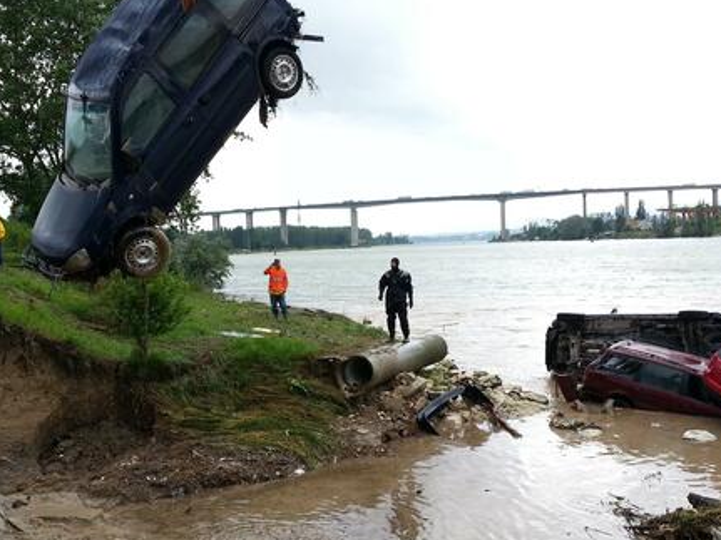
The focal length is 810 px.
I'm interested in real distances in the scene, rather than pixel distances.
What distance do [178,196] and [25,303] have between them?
145 inches

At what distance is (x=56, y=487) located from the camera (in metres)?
9.87

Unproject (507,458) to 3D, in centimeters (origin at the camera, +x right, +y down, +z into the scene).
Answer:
(224, 288, 1225)

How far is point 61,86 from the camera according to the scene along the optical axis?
74.3ft

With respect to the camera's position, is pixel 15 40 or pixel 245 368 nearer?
pixel 245 368

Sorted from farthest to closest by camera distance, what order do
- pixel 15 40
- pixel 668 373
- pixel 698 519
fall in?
pixel 15 40 → pixel 668 373 → pixel 698 519

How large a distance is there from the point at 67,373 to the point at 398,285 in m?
7.58

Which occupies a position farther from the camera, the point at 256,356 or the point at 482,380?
the point at 482,380

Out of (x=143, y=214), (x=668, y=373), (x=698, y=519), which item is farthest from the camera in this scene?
(x=668, y=373)

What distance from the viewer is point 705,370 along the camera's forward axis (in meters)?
15.4

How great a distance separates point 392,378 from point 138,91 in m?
7.27

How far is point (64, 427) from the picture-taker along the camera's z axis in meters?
10.9

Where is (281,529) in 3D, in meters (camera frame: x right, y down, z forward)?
(-0.88, 2.91, 9.02)

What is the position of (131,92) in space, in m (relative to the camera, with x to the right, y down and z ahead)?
(-2.63, -2.03, 9.32)

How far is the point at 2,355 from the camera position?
35.0ft

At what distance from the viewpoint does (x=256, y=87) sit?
9.86 meters

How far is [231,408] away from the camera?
1203 centimetres

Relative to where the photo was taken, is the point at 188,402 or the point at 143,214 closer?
the point at 143,214

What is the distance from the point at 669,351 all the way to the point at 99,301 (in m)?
11.4

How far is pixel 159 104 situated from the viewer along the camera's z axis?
951 centimetres

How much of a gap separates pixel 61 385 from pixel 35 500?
2040 millimetres

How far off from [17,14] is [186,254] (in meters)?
14.4

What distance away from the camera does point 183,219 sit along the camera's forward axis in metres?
25.2
